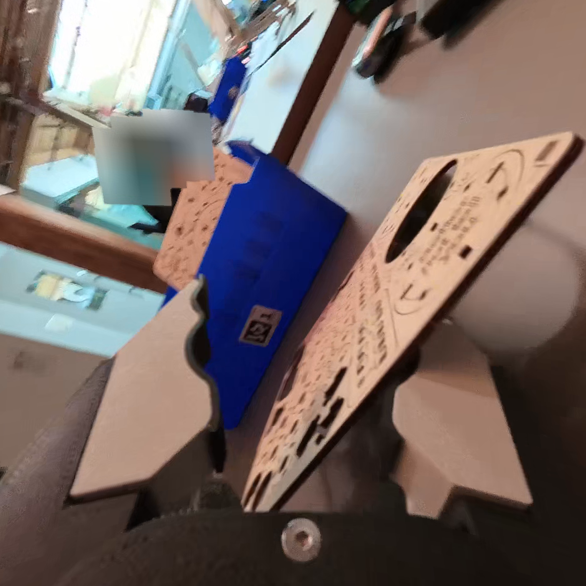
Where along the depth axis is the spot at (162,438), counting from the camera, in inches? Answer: 2.7
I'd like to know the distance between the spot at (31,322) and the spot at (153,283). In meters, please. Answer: 2.985
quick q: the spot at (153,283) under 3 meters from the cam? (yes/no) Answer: Yes
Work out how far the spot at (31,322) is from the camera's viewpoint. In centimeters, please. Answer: 380.5
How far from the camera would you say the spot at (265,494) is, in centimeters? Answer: 11.9
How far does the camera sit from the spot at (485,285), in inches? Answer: 6.1
